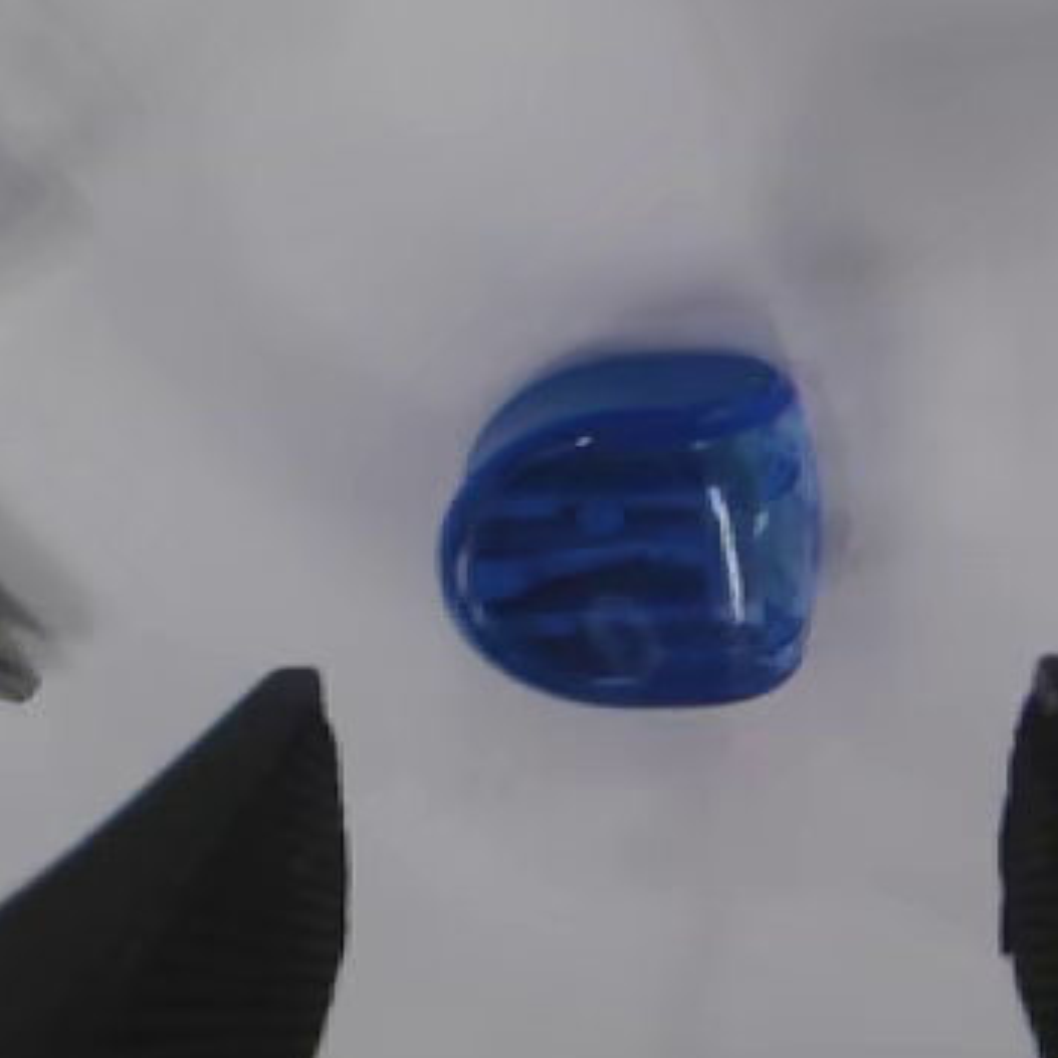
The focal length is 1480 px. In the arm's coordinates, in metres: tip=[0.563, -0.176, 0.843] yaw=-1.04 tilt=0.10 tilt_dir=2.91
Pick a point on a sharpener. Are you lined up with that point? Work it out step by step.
Sharpener: at (628, 525)
Where the gripper would land: (683, 479)
Gap right in the image ≈ -0.006 m
Gap up in the image ≈ -0.007 m
Image right, in the arm's axes = (cos(yaw), sin(yaw)) = (cos(-1.04), sin(-1.04)) = (0.506, -0.862)
Image up, in the arm's axes = (-sin(yaw), cos(yaw)) = (0.862, 0.506)
Move = gap right · image right + gap up · image up = -0.006 · (0.506, -0.862) + (-0.007) · (0.862, 0.506) = (-0.009, 0.002) m
New position = tip + move = (0.563, -0.176) + (-0.009, 0.002) = (0.554, -0.174) m
Length of the move = √((-0.009)² + 0.002²) = 0.009 m
Lined up (within 0.02 m)? 0.009 < 0.02, so yes
